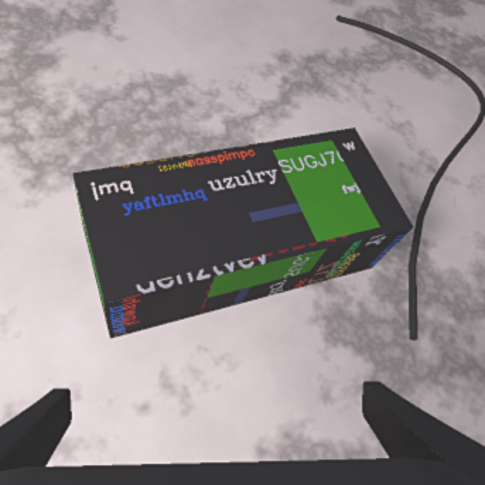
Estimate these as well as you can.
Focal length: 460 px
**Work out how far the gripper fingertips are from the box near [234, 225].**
138 millimeters.

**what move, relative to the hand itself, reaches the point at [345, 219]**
81 millimeters to the right; 52 millimeters up; 143 millimeters forward.

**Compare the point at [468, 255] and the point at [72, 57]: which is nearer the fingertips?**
The point at [468, 255].

